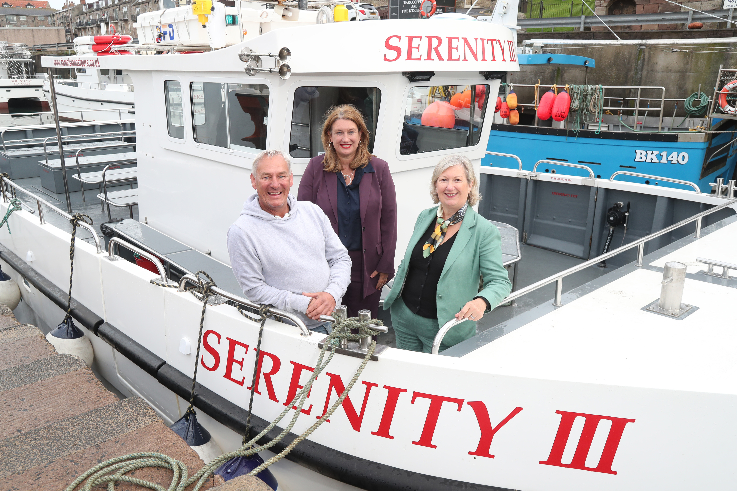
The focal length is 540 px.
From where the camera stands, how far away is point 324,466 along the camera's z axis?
259 centimetres

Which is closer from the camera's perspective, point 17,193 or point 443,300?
point 443,300

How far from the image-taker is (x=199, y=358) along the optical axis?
3.17 meters

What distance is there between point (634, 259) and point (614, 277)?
2.07m

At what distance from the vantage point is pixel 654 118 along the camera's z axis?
14.6 metres

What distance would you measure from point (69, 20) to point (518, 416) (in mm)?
65768

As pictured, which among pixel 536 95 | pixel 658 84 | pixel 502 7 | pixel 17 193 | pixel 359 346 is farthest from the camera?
pixel 658 84

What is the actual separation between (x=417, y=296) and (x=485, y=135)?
83.9 inches

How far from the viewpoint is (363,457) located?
253cm

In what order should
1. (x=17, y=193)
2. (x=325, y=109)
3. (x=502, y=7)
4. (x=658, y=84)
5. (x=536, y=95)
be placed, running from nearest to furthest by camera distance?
(x=325, y=109)
(x=502, y=7)
(x=17, y=193)
(x=536, y=95)
(x=658, y=84)

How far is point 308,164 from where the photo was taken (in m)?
3.09

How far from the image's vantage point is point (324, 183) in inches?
118

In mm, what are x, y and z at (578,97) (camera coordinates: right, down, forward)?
(4717, -3314, 12234)

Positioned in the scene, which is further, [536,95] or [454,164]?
[536,95]

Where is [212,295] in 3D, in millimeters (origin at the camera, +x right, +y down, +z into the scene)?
(-863, 277, 3020)

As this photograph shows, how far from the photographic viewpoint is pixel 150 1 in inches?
180

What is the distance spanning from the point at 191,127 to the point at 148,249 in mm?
1057

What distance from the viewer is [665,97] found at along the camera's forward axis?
16.8 m

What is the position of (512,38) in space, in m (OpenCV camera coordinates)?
(1.07, -1.53, 4.04)

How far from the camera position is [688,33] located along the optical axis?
53.5ft

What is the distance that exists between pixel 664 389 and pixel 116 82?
24.5 metres

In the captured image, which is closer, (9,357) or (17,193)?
(9,357)

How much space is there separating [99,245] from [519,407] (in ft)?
10.2
